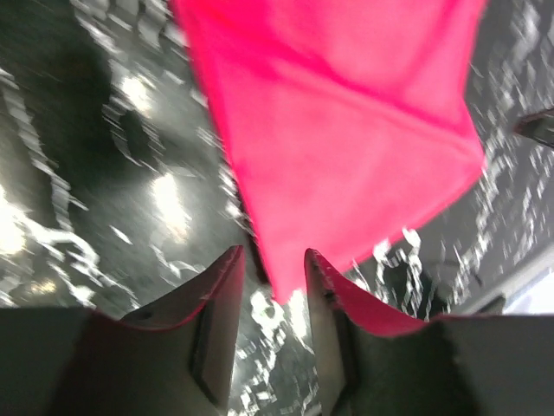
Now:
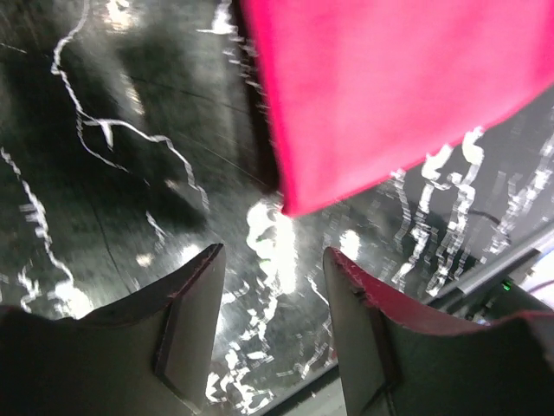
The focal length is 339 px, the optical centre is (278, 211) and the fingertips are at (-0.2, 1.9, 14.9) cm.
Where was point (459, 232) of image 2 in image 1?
[416, 291]
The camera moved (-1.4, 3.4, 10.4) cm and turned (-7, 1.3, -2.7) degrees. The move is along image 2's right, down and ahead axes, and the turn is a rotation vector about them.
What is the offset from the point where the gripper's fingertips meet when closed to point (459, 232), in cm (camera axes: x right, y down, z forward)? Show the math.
Match in image 1: (416, 291)
Lens distortion: small
With the camera's turn undone = (416, 291) rotated by (7, -1.3, 2.7) degrees = (401, 254)
Parallax in x = 401 - 459 = -58 px
Pixels from centre = 401 - 278 = 123 px
Depth = (focal length · move right - pixels from centre · move ahead) / parallax = (339 · (-1.4) - 123 · 10.4) / (-58) = (-474.6 - 1279.2) / (-58) = -1753.8 / (-58) = 30.2 cm
Right of the camera = (x - centre x) · depth / focal length = (459 - 278) · 30.2 / 339 = 16.1 cm
Down from the camera = (y - centre y) · depth / focal length = (232 - 211) · 30.2 / 339 = 1.9 cm
From the fingertips = (right, down, depth) - fingertips = (16.1, 1.9, 30.2) - (-0.2, 1.9, 14.9) = (16.3, 0.0, 15.3) cm
Between the fingers? no
